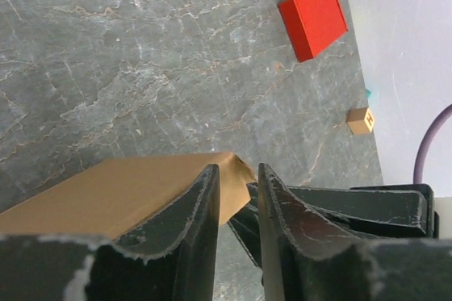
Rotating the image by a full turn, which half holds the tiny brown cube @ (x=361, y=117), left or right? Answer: right
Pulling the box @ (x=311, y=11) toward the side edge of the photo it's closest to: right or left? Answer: right
